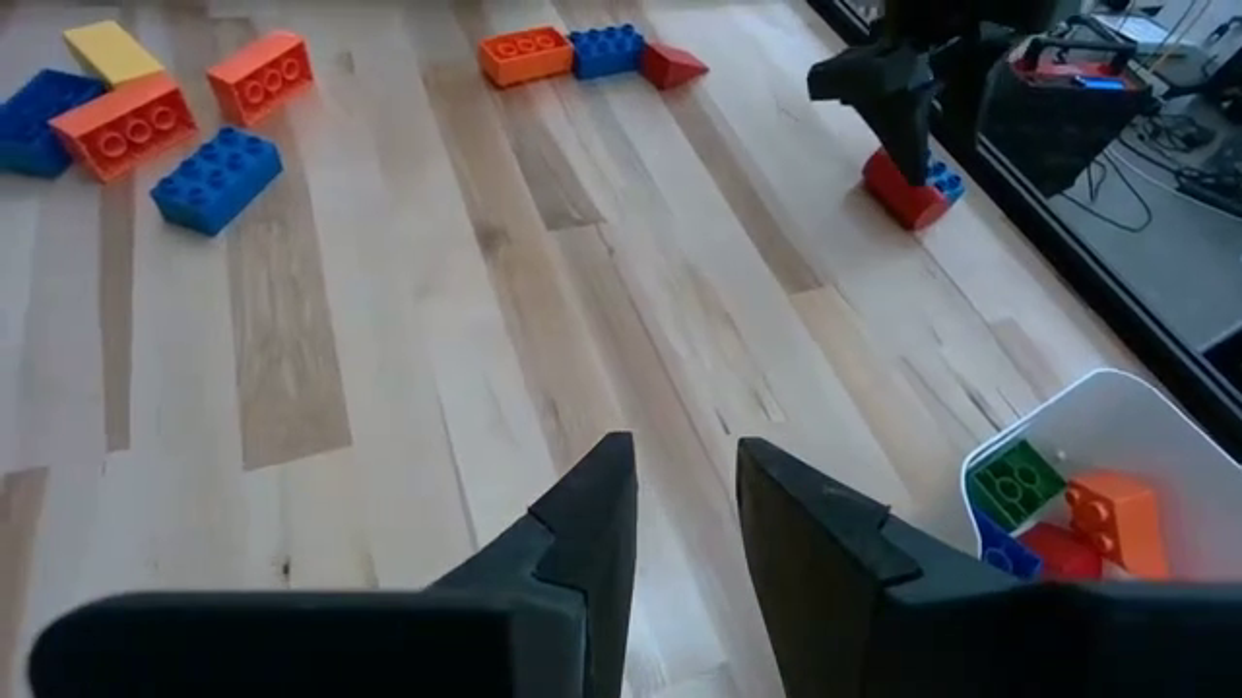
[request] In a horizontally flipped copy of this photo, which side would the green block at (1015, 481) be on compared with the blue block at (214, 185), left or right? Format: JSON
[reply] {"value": "left"}
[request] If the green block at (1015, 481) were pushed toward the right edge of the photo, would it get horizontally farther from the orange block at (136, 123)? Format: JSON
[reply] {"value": "yes"}
